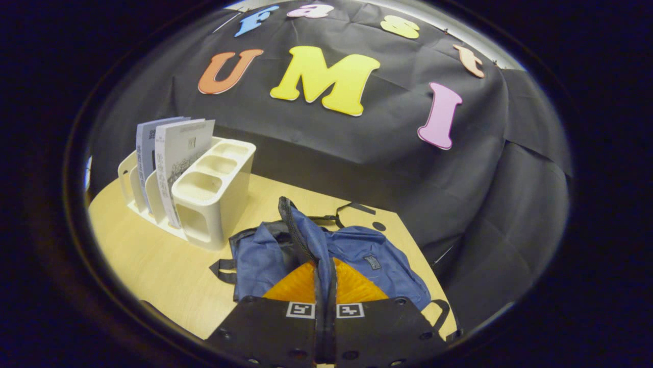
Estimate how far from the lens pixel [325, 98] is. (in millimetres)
507
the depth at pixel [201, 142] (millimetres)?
298
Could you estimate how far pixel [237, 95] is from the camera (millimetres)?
514
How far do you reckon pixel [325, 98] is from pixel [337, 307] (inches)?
25.6
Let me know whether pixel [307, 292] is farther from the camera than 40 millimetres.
Yep
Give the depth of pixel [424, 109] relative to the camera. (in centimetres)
45.0
